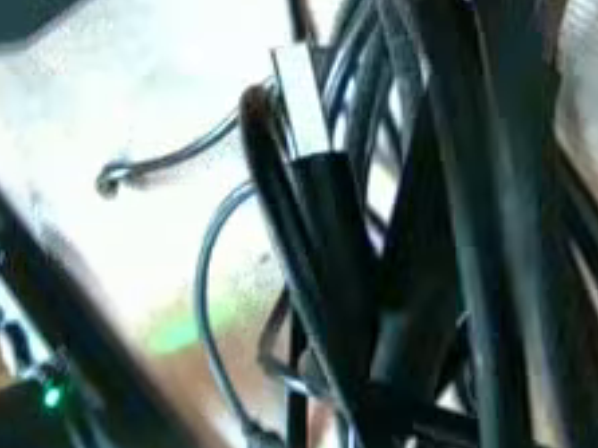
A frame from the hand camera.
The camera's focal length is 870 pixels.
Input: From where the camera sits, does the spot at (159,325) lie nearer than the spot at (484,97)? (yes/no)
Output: no
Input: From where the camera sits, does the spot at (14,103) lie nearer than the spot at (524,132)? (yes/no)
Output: no
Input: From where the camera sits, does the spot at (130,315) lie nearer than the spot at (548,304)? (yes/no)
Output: no
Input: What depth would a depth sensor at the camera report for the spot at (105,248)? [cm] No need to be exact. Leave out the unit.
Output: 41
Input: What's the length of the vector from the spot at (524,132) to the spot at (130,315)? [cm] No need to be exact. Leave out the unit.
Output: 34
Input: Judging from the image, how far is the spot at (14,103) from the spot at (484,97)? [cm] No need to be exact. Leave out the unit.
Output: 39
